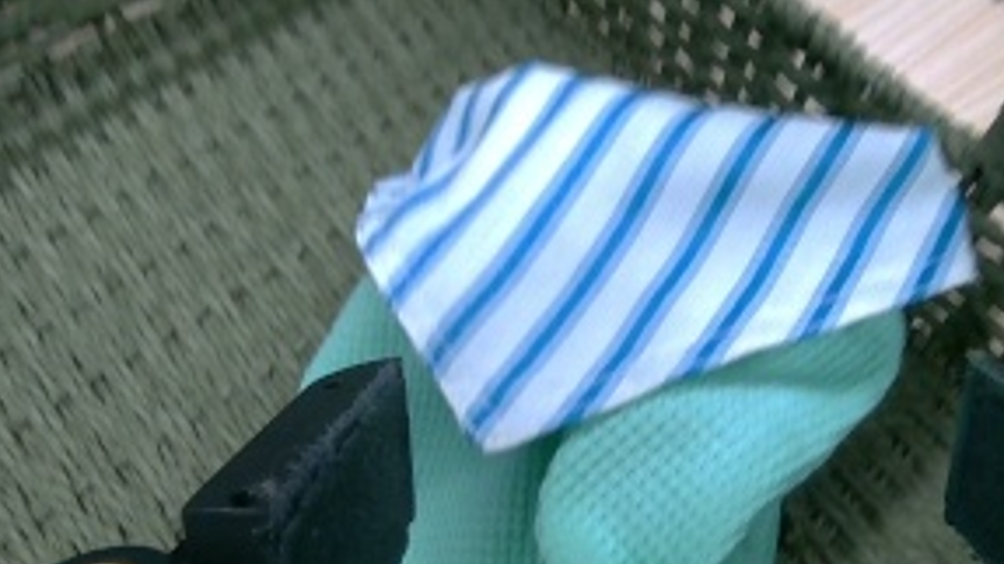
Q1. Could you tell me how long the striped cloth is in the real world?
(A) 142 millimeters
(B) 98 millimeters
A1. (B) 98 millimeters

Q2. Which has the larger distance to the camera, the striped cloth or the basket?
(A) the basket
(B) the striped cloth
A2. (A) the basket

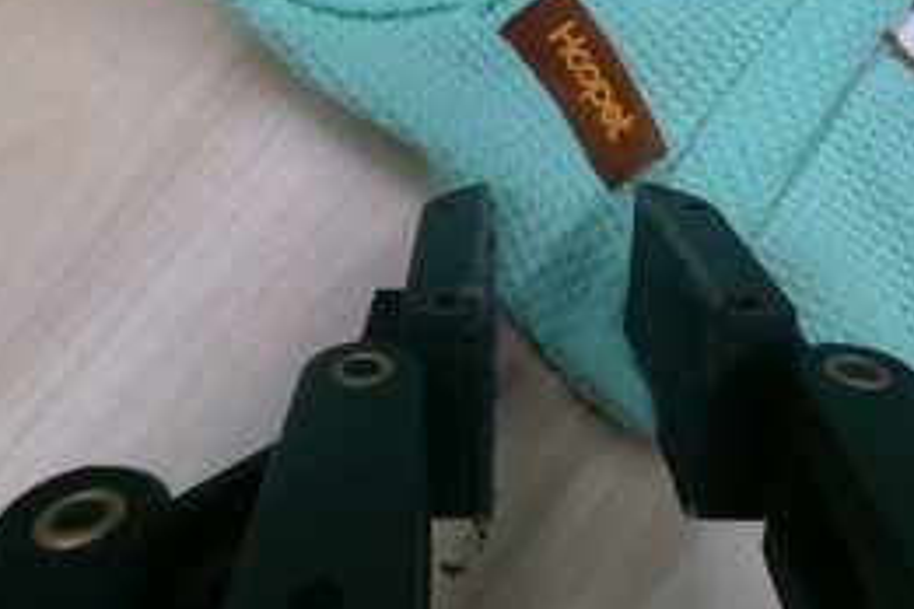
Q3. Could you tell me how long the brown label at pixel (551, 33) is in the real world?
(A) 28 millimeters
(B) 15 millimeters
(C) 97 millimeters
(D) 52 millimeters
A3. (A) 28 millimeters

